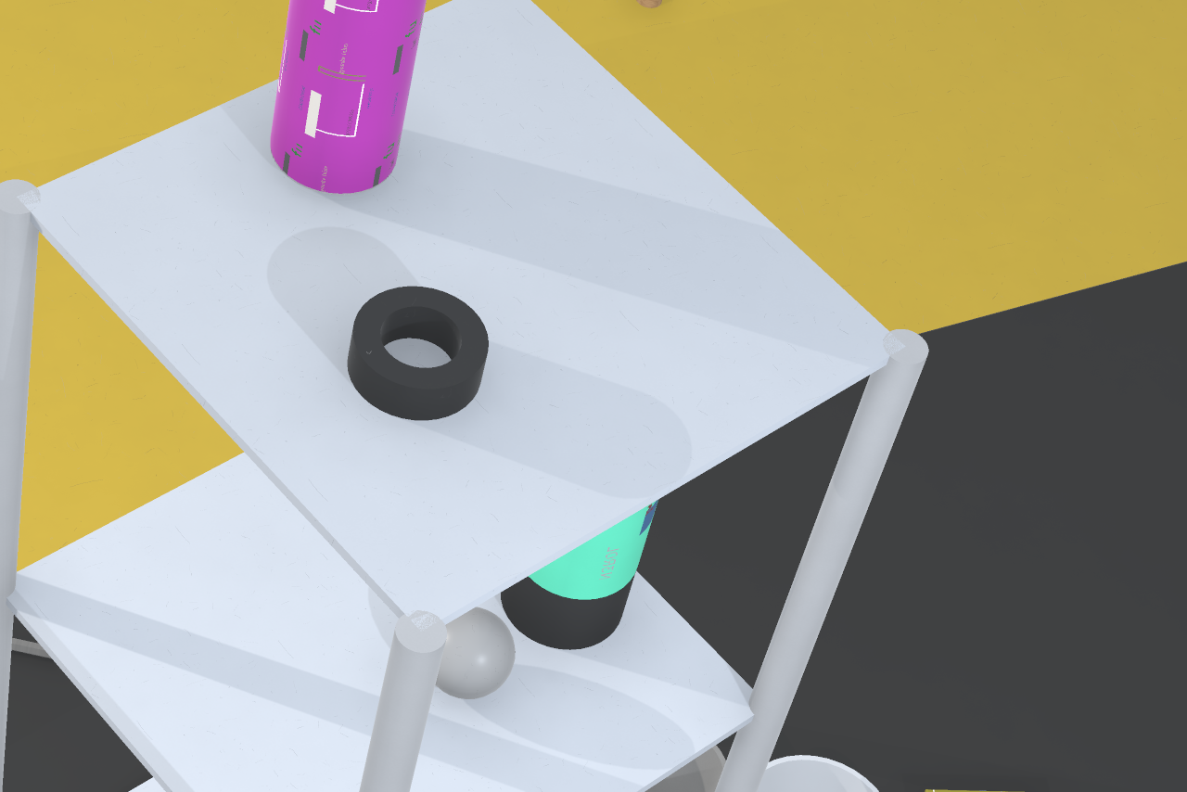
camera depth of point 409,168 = 131 centimeters.
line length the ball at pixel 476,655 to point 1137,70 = 206 centimeters.
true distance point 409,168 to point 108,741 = 54 centimeters.
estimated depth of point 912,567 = 190 centimeters.
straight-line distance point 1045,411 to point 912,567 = 17 centimeters.
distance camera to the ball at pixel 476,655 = 142 centimeters.
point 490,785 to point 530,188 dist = 29 centimeters.
